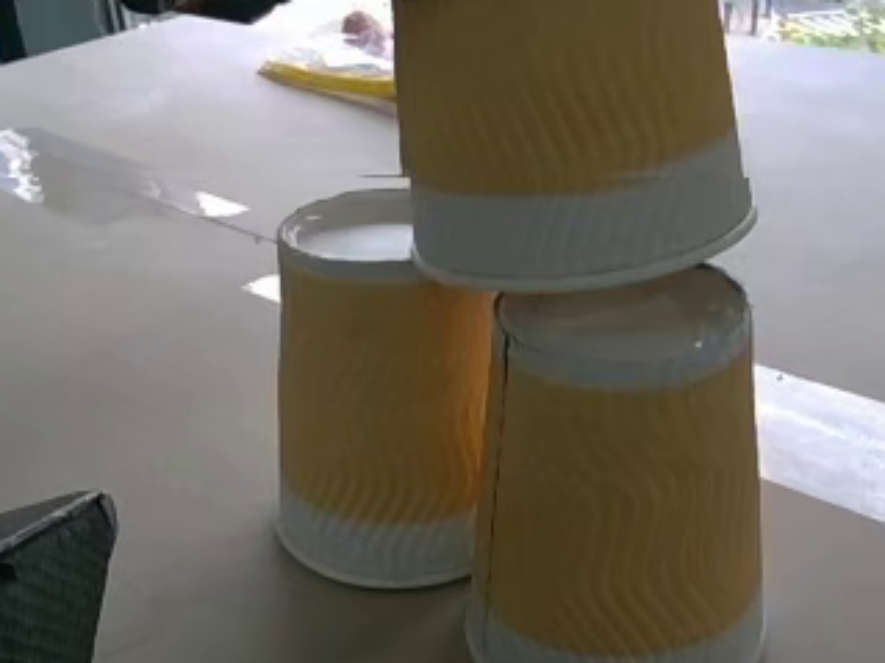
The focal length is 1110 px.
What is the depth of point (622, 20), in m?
0.20
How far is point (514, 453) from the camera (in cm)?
23.1
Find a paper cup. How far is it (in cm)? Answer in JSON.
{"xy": [567, 117], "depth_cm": 20.2}
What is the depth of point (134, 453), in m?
0.34
